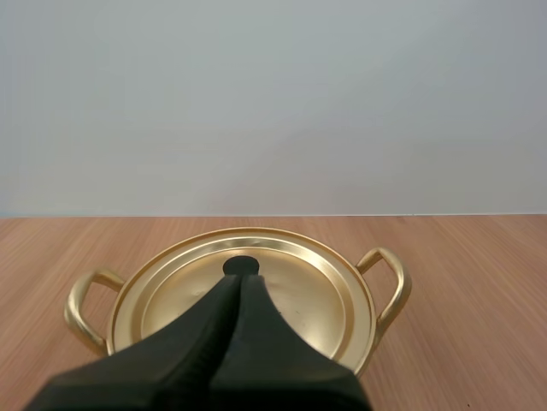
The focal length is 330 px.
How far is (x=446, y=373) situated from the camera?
0.249 m

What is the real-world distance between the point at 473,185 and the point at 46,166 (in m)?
0.551

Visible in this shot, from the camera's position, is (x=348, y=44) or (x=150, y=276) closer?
(x=150, y=276)

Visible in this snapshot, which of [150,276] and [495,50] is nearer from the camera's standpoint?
[150,276]

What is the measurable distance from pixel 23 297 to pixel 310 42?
0.378 metres

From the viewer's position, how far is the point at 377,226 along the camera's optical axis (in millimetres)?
428

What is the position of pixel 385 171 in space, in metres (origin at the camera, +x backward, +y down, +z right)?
(-0.432, -0.043, 0.138)

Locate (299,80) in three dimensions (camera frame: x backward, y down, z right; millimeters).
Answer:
(-366, -136, 22)

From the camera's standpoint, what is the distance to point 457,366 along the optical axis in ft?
0.838

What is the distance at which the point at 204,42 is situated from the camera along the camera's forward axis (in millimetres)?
340

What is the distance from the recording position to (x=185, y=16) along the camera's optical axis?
0.327 m

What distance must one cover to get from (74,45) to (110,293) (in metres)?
0.251

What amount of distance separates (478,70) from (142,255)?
0.430m

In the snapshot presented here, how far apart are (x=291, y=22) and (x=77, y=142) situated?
278 mm

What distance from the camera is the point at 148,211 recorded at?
44.1 cm

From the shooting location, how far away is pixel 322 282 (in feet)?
0.775

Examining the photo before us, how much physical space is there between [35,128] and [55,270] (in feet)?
0.542

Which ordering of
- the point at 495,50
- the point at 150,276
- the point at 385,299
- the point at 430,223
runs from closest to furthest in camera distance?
the point at 150,276, the point at 385,299, the point at 495,50, the point at 430,223

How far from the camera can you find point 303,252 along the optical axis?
0.259 m

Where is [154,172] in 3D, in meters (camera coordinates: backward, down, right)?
(-0.413, -0.040, -0.156)

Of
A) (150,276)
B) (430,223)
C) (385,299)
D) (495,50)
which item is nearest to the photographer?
(150,276)

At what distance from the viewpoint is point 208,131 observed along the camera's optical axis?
0.390 metres

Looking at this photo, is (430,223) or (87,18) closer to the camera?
(87,18)
